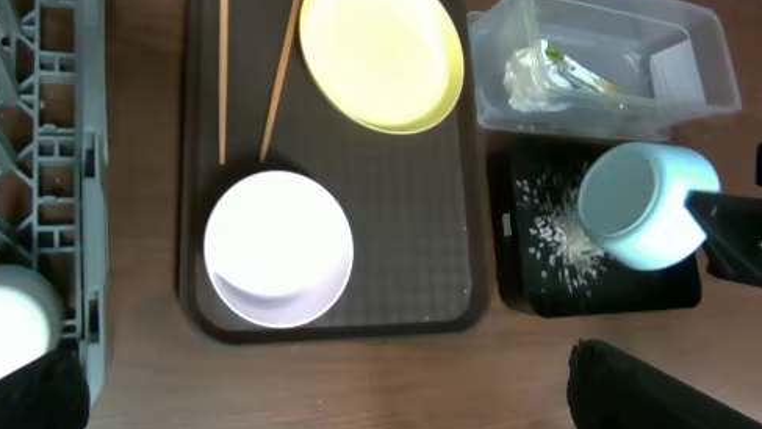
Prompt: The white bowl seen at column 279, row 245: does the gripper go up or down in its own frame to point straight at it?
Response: down

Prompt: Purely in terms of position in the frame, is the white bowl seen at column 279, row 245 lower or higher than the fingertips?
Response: higher

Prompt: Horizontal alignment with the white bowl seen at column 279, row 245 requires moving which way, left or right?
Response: left

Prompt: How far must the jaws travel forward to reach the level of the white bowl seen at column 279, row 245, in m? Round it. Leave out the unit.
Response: 0.30

